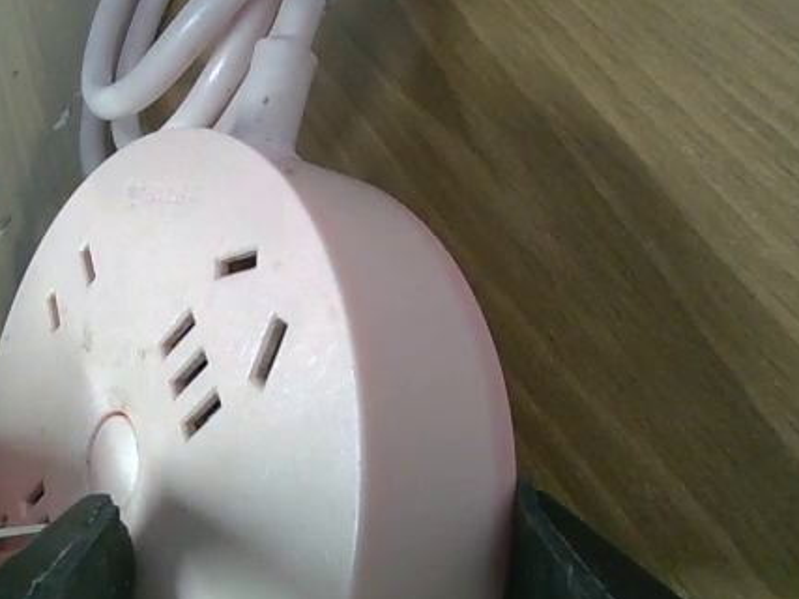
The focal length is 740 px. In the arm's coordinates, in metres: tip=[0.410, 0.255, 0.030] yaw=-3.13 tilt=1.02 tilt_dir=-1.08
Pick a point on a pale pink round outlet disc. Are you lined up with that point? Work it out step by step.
Pale pink round outlet disc: at (246, 350)
Spot straight below the gripper: (317, 535)
Error right in the image ~ 0.002 m
Error up in the image ~ 0.021 m
Image right, in the arm's axes = (cos(yaw), sin(yaw)) = (cos(-3.13), sin(-3.13)) = (-1.000, -0.012)
Image up, in the arm's axes = (-sin(yaw), cos(yaw)) = (0.012, -1.000)
Move = error right * image right + error up * image up = 0.002 * (-1.000, -0.012) + 0.021 * (0.012, -1.000) = (-0.002, -0.021) m
New position = tip + move = (0.410, 0.255) + (-0.002, -0.021) = (0.408, 0.234) m
Length of the move = sqrt((-0.002)**2 + (-0.021)**2) = 0.021 m
Lined up (within 0.02 m)? 0.021 >= 0.02, so no
